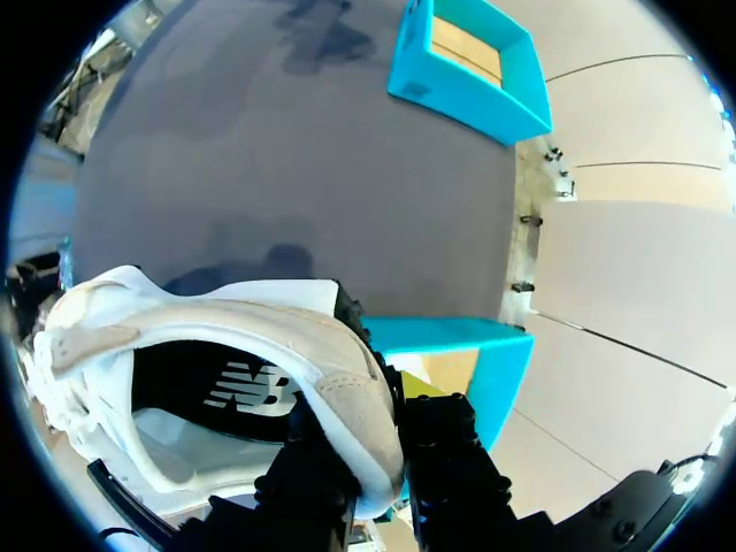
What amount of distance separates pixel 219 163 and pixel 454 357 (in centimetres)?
56.4

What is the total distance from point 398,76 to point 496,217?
345mm

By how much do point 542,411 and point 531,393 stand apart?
6.79 inches

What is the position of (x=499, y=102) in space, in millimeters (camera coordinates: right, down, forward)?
(196, -307, 292)

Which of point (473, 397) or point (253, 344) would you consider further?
point (473, 397)

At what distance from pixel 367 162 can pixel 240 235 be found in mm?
226

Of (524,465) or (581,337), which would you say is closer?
(581,337)

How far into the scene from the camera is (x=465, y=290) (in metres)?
0.467

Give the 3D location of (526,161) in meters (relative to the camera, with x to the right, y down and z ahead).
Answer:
(1.123, -0.961, 1.502)

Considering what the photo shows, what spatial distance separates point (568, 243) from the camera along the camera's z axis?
1.266 m

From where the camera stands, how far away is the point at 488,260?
476 millimetres

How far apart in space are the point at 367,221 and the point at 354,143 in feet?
0.435

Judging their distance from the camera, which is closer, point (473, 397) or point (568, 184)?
point (473, 397)

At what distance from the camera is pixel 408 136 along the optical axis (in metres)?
0.368

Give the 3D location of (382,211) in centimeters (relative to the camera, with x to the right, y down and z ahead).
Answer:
(-0.3, -11.6, 37.8)

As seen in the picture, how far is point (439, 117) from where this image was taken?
0.381 m

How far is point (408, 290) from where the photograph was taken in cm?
42.0

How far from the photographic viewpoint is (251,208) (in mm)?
306

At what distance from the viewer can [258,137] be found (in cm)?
28.5

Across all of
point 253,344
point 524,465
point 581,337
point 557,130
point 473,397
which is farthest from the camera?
point 557,130

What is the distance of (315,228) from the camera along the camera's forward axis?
34.7cm

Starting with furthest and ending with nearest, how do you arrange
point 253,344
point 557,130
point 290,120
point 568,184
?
point 568,184, point 557,130, point 290,120, point 253,344
